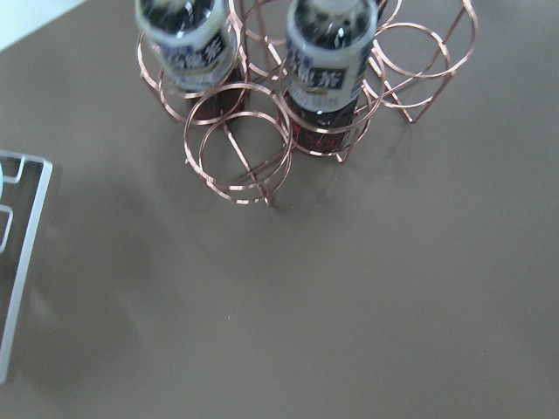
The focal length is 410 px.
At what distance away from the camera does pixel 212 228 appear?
426 millimetres

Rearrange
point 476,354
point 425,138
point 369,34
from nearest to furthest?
point 369,34 < point 476,354 < point 425,138

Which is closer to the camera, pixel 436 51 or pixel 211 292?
pixel 211 292

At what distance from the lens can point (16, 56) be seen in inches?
18.16

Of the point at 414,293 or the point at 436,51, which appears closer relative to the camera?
the point at 414,293

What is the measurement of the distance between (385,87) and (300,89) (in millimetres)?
174

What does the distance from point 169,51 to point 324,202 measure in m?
0.21

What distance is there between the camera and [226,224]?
426 mm

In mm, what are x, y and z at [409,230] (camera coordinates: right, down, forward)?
(134, 20, 420)

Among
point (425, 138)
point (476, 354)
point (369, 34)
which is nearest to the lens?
point (369, 34)

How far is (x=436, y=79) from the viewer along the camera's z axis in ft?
1.46

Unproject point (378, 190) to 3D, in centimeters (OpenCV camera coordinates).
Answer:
(10.4, -2.2, 42.8)

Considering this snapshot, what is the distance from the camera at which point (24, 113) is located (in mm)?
451

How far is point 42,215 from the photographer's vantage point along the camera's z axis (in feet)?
1.42

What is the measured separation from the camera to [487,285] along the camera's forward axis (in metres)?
0.41

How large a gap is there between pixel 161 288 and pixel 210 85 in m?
0.21

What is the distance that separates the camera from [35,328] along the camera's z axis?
1.358 ft

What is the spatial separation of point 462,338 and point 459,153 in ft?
0.62

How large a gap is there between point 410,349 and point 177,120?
0.34 meters

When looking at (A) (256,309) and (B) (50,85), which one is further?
(B) (50,85)

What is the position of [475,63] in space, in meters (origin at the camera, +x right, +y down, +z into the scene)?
(0.216, -0.164, 0.447)

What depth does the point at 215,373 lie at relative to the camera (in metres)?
0.40

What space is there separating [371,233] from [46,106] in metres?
0.38
